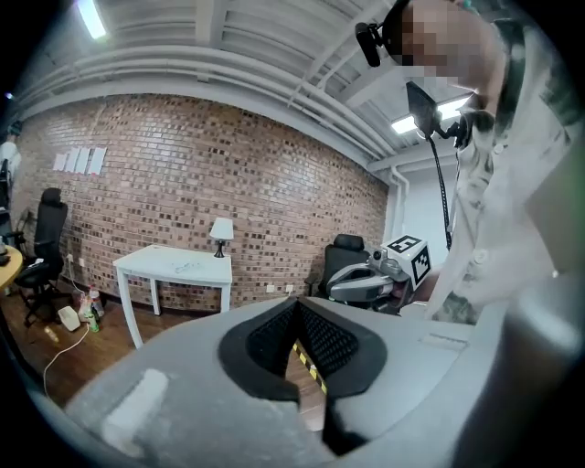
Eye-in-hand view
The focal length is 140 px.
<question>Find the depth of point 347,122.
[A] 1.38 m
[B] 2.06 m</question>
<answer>A</answer>
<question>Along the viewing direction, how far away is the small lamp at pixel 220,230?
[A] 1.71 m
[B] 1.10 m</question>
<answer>B</answer>
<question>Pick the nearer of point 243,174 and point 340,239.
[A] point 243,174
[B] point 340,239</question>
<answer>A</answer>
